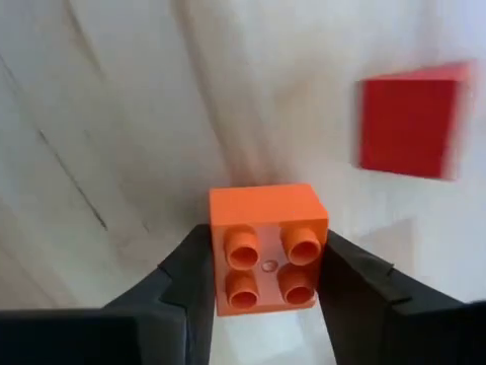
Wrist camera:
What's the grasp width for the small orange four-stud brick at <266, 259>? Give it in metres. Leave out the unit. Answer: 0.029
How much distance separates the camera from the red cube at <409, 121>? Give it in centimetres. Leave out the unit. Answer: 10.6
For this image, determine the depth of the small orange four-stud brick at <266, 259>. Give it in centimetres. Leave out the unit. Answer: 9.1
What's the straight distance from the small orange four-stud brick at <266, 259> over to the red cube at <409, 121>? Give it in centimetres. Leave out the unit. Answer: 6.5
